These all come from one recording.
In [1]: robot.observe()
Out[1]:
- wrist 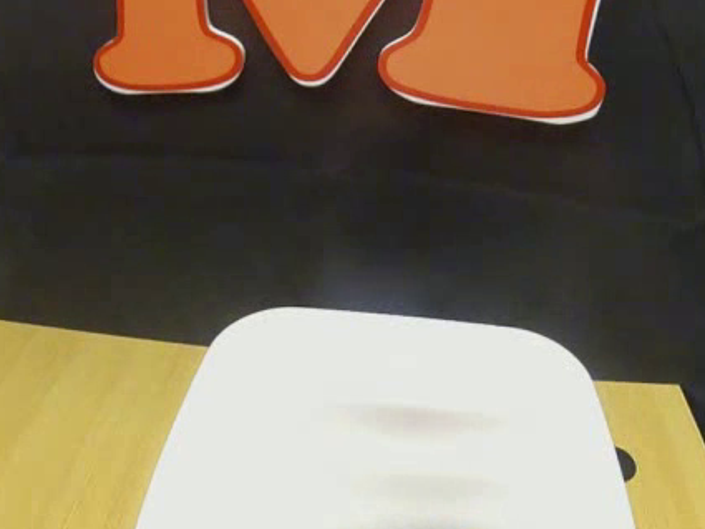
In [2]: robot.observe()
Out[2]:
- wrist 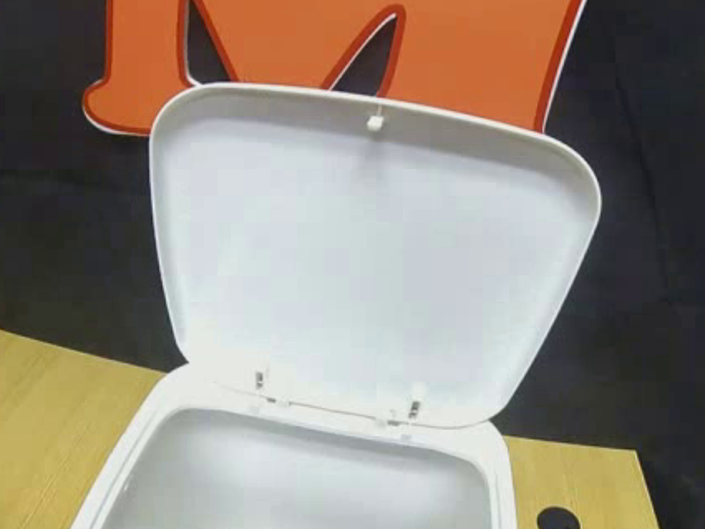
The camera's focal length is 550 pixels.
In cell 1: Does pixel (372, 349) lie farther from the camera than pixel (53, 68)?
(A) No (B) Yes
(A) No
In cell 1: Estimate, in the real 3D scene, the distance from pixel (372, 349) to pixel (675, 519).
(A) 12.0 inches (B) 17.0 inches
(B) 17.0 inches
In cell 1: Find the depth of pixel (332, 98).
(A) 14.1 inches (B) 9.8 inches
(A) 14.1 inches
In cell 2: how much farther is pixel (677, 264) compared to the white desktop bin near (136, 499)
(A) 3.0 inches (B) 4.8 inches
(B) 4.8 inches
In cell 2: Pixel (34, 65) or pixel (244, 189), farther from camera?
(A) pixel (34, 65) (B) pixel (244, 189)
(A) pixel (34, 65)
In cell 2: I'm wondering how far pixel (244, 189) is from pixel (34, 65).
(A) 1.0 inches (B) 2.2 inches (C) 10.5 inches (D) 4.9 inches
(C) 10.5 inches
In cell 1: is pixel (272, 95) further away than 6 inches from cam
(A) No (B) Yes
(B) Yes
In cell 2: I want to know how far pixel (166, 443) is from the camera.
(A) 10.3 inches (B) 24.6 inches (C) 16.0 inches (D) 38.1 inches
(A) 10.3 inches
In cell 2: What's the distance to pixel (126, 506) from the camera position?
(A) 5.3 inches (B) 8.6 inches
(B) 8.6 inches
